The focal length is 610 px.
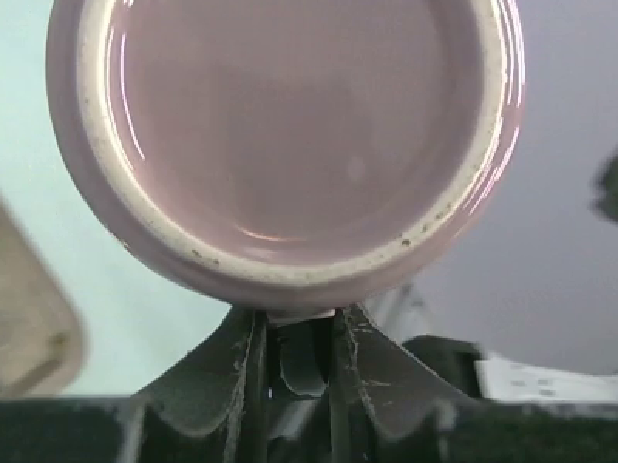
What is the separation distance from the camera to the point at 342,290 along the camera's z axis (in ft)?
0.355

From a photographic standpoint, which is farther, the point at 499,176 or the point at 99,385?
the point at 99,385

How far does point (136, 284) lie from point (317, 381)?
0.356 metres

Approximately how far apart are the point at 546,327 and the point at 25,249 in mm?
664

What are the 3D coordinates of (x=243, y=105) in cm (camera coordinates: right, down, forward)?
(-1.2, -2.2, 10.6)

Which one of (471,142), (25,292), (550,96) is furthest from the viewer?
(550,96)

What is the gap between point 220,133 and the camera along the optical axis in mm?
107

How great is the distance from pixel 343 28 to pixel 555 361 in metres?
0.816

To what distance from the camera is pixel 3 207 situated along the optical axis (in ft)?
1.279

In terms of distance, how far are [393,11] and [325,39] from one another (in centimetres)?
1.3

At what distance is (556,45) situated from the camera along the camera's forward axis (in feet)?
2.213

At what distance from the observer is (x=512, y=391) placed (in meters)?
0.500

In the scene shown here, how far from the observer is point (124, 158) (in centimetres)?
10.2

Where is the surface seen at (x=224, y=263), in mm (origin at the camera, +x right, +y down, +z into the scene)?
(-15, 5, 105)

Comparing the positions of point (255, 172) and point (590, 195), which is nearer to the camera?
point (255, 172)

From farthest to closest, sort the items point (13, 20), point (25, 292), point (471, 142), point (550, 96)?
point (550, 96) > point (13, 20) > point (25, 292) > point (471, 142)

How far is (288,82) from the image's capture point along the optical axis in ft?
0.347

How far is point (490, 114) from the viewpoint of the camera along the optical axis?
0.339 feet

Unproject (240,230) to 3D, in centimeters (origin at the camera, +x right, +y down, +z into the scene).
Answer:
(-1.2, 0.0, 10.9)

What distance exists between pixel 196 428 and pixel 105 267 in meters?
0.405

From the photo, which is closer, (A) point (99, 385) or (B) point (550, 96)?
(A) point (99, 385)

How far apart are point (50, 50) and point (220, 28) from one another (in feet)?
0.094

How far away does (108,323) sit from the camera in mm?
423
